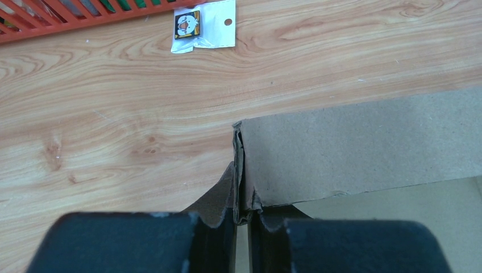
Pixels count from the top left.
In centimeters, how far is the small packet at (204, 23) from the fingertips along x, y and z, given camera axes x right, y down, z forward? Positive values mean it lies in that axis's positive direction from the fingertips. Answer: (-3.9, -13.2, 9.2)
